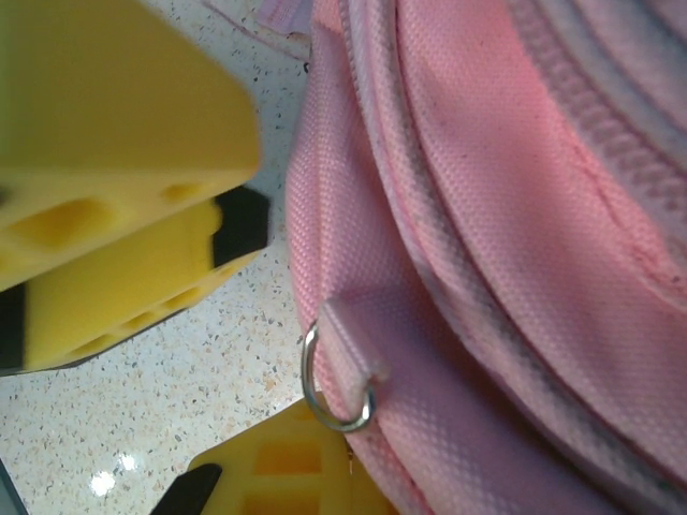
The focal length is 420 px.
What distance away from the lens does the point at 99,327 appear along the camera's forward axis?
9.5 centimetres

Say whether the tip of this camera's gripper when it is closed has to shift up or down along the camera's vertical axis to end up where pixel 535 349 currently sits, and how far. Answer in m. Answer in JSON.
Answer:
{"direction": "up", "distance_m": 0.020}

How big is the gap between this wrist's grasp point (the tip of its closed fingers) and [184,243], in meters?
0.057

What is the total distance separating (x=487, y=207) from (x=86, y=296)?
9.0 cm

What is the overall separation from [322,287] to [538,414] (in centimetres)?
4.2

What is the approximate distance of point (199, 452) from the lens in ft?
0.622

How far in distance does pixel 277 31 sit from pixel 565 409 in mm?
207

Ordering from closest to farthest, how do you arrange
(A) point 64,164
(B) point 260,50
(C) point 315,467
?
(A) point 64,164, (C) point 315,467, (B) point 260,50

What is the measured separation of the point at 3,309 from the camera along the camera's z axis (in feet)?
0.311

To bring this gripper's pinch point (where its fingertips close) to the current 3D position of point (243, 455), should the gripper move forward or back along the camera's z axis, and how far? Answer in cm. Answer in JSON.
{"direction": "back", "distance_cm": 2.8}

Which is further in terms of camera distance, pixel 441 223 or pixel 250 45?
pixel 250 45

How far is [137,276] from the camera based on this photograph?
9.8cm

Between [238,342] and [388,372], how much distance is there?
0.136 metres

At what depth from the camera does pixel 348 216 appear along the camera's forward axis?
3.13 inches

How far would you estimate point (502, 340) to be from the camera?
7.0 centimetres

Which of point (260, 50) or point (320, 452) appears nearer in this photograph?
point (320, 452)

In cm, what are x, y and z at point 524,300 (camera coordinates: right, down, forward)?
(3.0, 0.7, 7.0)

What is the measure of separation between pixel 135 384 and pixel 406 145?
0.199m

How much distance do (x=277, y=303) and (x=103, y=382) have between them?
0.121 meters

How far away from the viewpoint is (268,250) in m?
0.188

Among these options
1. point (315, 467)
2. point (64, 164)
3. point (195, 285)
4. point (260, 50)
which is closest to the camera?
point (64, 164)

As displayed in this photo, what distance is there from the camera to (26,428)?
0.825 feet

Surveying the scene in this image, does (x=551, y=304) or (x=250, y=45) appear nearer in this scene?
(x=551, y=304)

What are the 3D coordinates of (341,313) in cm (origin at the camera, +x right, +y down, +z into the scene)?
(-0.1, 0.9, 7.2)

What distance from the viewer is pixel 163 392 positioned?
0.204 m

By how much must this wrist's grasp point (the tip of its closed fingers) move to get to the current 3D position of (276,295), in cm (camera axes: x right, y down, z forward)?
(-3.1, -2.0, 8.9)

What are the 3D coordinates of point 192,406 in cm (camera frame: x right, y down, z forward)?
(-7.1, 6.7, 19.5)
